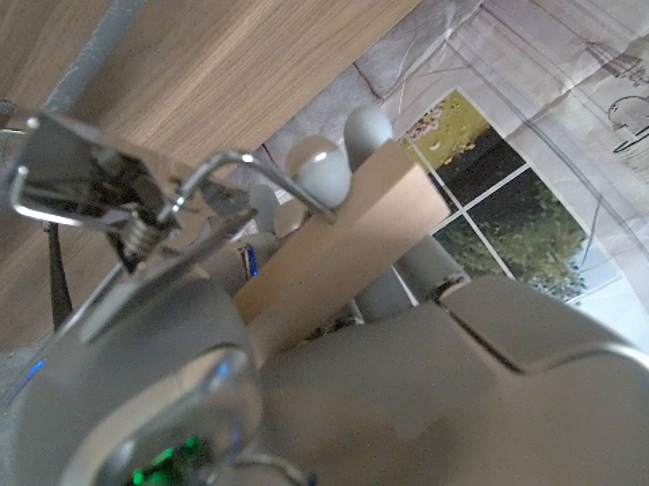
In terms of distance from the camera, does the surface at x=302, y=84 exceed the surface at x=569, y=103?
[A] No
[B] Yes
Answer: B
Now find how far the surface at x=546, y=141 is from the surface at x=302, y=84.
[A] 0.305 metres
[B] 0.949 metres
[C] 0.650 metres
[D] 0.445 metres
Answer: A
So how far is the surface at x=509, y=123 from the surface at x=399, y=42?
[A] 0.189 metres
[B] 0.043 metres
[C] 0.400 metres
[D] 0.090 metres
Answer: A
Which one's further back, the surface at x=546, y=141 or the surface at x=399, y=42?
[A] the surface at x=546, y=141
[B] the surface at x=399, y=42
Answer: B
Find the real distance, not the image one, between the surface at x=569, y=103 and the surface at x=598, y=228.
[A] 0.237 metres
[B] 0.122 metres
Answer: B
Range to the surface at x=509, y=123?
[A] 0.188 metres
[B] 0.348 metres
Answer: B
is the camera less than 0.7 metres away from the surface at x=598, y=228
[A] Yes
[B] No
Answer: A
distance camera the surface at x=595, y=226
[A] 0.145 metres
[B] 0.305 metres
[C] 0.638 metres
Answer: B
